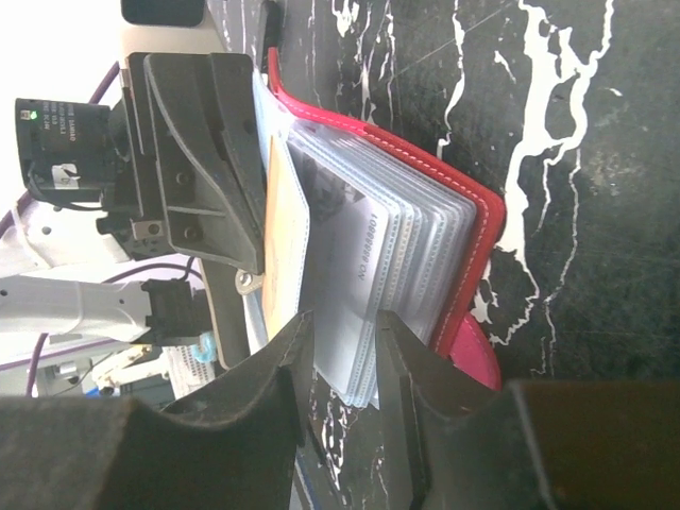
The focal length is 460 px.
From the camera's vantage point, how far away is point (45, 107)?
0.283 m

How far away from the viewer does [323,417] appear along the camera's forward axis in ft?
1.155

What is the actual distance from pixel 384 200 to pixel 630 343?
0.070 metres

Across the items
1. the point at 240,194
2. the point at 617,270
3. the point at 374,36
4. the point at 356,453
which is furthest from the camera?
the point at 356,453

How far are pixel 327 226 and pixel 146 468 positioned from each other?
0.118 metres

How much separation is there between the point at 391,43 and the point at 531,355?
122 millimetres

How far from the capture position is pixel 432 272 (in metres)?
0.138

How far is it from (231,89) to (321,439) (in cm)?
27.0

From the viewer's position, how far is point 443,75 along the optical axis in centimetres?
14.6

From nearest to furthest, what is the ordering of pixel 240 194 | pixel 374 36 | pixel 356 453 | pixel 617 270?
1. pixel 617 270
2. pixel 374 36
3. pixel 240 194
4. pixel 356 453

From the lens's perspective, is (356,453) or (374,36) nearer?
(374,36)

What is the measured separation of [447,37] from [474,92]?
22 millimetres

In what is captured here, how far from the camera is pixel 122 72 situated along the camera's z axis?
23.6cm

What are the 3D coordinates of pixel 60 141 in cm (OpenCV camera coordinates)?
(-17.1, -6.9, 28.4)

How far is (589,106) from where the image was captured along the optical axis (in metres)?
0.099

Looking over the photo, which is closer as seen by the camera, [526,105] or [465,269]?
[526,105]

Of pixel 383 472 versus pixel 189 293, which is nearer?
pixel 383 472

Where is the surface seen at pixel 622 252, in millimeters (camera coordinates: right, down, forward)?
(61, -1, 97)

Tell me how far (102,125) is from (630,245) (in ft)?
0.994

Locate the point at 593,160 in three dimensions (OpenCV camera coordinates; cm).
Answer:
(5.6, -2.1, 10.0)

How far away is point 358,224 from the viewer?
13.9cm

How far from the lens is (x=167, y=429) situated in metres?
0.041

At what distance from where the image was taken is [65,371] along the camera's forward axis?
1.110 meters
